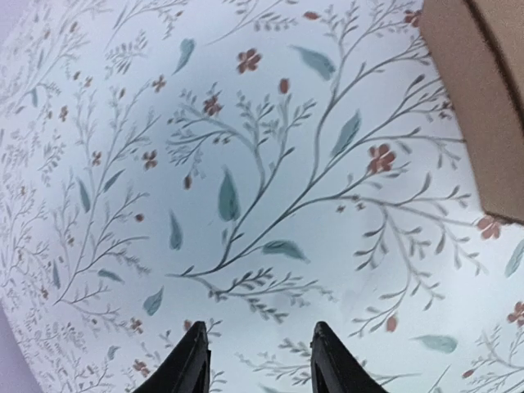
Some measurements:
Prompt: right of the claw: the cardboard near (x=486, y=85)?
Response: yes

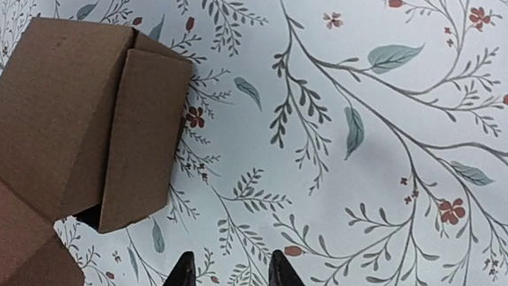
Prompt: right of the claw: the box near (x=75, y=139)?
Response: no

